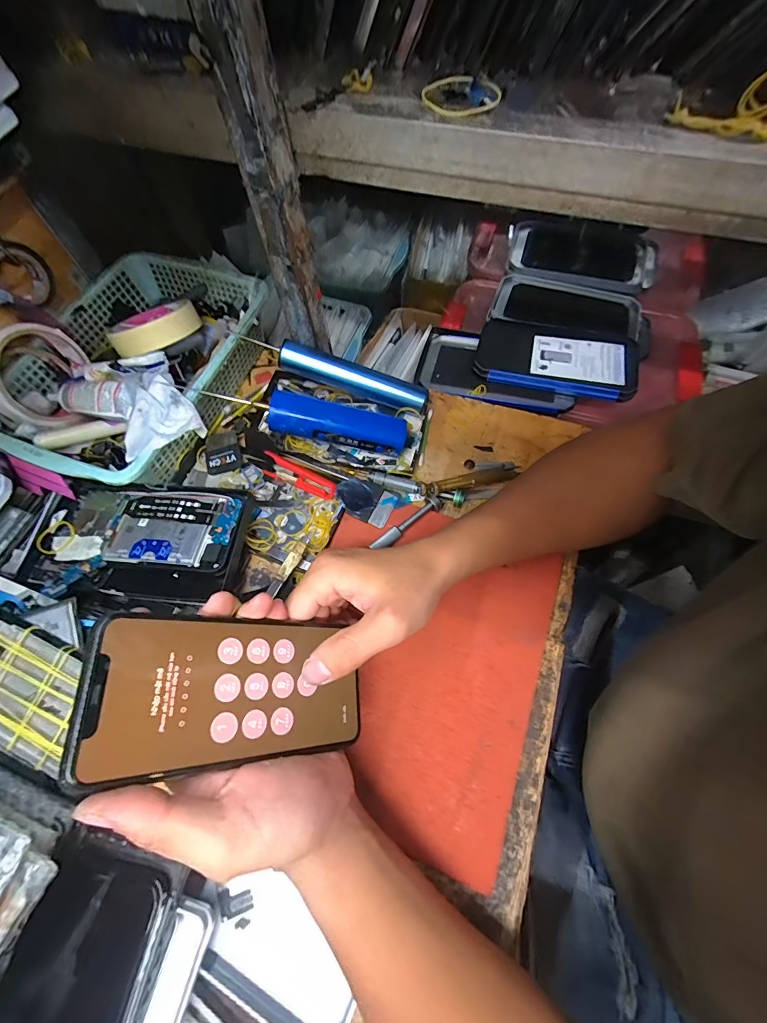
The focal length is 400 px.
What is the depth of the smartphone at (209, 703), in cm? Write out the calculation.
Edge pixels: (66, 733), (358, 684)
True span parallel to the image plane ≈ 16.7 cm
Span in pixels = √((358 - 66)² + (733 - 684)²) = 296 px
Depth = focal length × true span / span in pixels = 400 × 16.7 / 296 = 22.6 cm
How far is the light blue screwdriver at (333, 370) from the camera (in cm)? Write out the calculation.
Edge pixels: (239, 338), (426, 405)
True span parallel to the image plane ≈ 20.6 cm
Span in pixels = √((426 - 239)² + (405 - 338)²) = 199 px
Depth = focal length × true span / span in pixels = 400 × 20.6 / 199 = 41.4 cm
